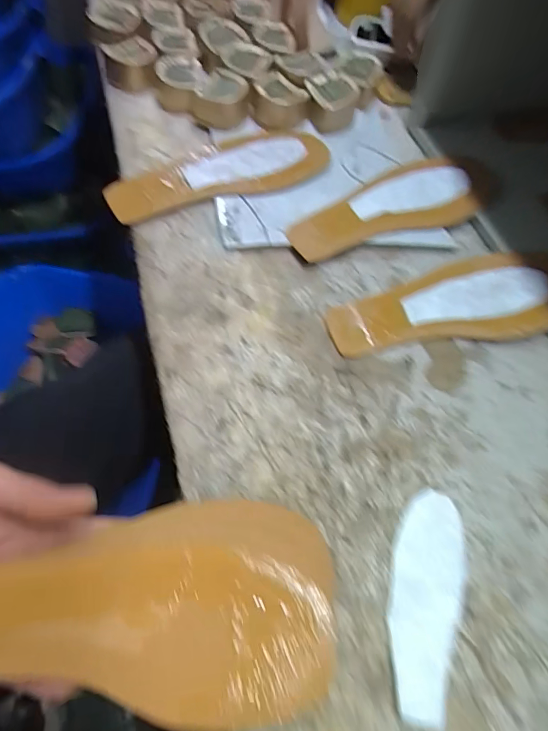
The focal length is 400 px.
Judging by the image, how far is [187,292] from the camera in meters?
0.322

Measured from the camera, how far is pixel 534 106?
0.401 metres

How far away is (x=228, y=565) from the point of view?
0.223 metres

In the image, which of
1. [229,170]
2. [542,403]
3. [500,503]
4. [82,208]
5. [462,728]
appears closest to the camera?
[462,728]

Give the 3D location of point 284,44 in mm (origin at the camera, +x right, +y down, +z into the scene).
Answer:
(11, -342, 424)

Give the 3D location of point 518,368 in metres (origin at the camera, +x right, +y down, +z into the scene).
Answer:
(0.189, 0.002, 0.308)

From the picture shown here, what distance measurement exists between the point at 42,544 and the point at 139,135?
369mm

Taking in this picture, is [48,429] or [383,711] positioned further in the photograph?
[48,429]

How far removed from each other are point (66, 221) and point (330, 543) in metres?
1.075

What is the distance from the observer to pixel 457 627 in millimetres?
231

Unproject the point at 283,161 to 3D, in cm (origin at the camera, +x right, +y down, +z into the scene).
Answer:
(0.9, -19.5, 38.0)

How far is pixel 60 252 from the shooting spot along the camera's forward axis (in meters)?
1.034

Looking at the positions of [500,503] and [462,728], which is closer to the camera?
[462,728]

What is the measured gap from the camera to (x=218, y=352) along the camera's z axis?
301 millimetres

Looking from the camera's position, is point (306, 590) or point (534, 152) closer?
point (306, 590)

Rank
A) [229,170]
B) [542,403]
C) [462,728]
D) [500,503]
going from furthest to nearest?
[229,170] > [542,403] > [500,503] > [462,728]

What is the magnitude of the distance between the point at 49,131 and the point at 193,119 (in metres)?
0.732

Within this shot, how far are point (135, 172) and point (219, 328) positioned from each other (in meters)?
0.183

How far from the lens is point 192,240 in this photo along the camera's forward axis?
1.125 ft

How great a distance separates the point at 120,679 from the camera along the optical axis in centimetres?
19.3

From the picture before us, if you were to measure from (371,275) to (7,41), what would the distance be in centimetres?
95.6

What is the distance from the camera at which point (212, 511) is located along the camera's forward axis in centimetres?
23.9

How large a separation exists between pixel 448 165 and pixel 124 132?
0.315 m
